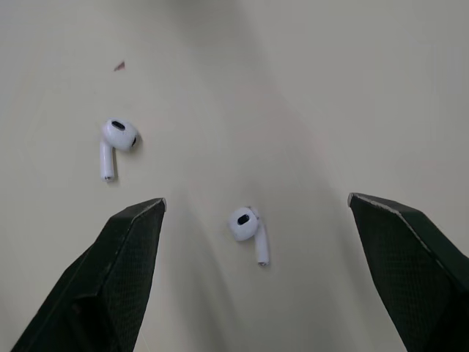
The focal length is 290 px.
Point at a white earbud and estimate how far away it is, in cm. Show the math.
Pixel: (245, 223)
Opposite edges: (238, 209), (264, 266)
Size in pixels = √((264 - 238)² + (266 - 209)²) = 63 px
True size ≈ 3.2 cm
Depth = focal length × true size / size in pixels = 290 × 3.2 / 63 = 14.7 cm
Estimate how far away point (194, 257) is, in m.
0.144
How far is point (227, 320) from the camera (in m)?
0.143
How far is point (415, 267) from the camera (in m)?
0.066
